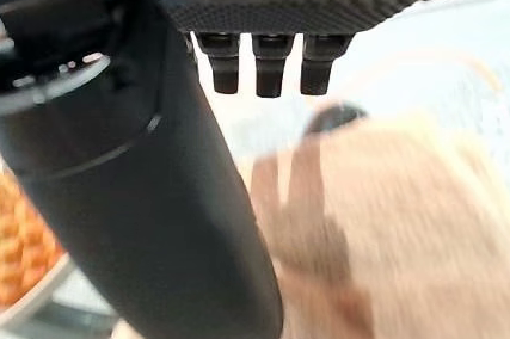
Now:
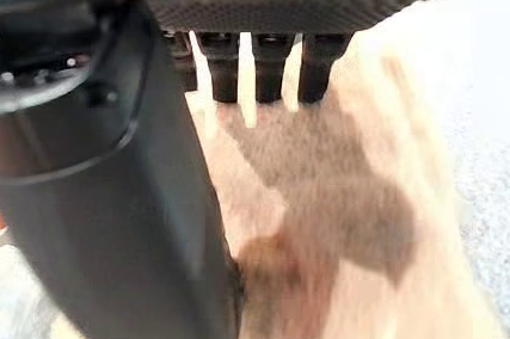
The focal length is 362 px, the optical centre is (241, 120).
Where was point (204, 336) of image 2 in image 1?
on the gripper
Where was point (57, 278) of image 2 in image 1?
on the gripper
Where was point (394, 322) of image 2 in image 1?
out of view
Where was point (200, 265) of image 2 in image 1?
on the gripper
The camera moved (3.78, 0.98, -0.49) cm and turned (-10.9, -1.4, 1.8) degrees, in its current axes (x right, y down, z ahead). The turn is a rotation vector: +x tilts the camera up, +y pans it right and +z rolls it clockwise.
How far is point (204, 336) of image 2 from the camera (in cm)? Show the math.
Same point in image 1: it moves with the camera, so can't triangulate
Depth by eye: about 8.0 cm
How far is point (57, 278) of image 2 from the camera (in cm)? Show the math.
Same point in image 1: it moves with the camera, so can't triangulate
Depth by eye: about 6.4 cm
